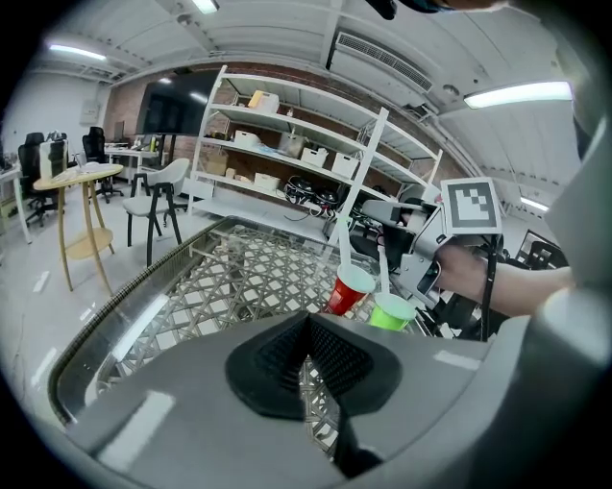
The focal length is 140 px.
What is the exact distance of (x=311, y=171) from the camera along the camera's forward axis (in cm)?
201.2

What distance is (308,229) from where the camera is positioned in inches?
87.55

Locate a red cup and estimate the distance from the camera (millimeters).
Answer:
(350, 291), 233 millimeters

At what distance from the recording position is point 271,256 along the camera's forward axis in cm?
38.8

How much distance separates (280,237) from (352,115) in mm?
1976

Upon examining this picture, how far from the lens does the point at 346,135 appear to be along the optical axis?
1.841m

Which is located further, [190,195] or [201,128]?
[190,195]

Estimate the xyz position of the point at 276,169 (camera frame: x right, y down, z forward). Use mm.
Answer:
(-455, -1149, 2050)

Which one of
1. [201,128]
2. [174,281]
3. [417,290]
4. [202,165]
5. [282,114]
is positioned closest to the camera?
[417,290]

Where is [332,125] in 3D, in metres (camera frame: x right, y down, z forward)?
(0.401, -1.766, 1.770)

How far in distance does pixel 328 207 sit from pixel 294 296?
1503 millimetres

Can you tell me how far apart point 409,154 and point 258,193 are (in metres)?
2.521

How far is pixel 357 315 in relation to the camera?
29.5 cm

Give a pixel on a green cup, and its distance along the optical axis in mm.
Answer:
(393, 311), 199 mm

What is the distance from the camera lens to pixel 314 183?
2154mm

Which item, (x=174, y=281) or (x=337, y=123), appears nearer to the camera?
(x=174, y=281)

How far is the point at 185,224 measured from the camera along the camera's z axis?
146.3cm

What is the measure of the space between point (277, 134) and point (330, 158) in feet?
2.884

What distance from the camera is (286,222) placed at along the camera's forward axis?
215.2cm
